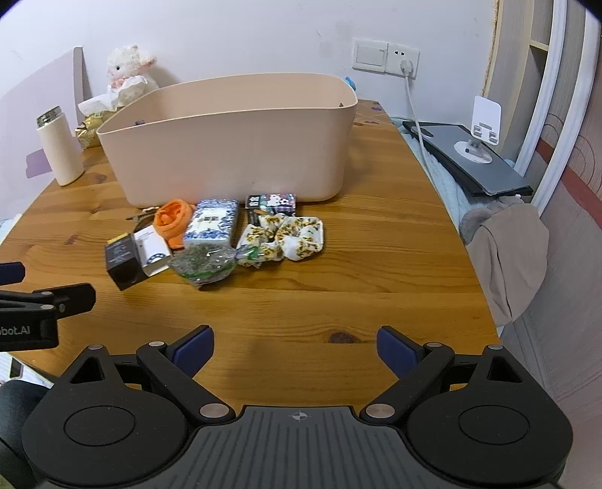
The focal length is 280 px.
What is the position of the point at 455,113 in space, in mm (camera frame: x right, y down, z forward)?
(453, -442, 646)

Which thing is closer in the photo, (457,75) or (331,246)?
(331,246)

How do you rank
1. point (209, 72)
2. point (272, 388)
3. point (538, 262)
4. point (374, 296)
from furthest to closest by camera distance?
point (209, 72) > point (538, 262) > point (374, 296) > point (272, 388)

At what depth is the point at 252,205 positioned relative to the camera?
28.1cm

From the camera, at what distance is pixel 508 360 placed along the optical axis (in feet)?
0.227

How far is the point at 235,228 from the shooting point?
0.292 meters

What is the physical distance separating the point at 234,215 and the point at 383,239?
6.18 inches

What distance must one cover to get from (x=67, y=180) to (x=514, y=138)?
116.3cm

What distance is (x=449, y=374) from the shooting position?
0.080 metres

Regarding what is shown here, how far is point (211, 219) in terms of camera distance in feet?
0.884

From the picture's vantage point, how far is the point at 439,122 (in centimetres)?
67.7

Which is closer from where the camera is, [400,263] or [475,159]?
[400,263]

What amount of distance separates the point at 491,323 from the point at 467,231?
280mm

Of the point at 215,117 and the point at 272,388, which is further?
the point at 215,117

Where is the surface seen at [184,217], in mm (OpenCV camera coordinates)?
(-118, -47, 266)

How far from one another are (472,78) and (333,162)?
0.673m

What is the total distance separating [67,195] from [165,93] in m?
0.251

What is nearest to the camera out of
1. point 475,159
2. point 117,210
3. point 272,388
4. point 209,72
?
point 272,388

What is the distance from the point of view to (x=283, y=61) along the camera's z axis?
57.8 cm

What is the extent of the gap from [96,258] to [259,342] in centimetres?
22.4

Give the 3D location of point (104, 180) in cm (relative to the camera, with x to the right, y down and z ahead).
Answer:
(-33.9, -14.3, 38.3)

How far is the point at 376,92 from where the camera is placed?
0.633m

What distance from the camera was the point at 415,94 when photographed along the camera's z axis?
62.3cm
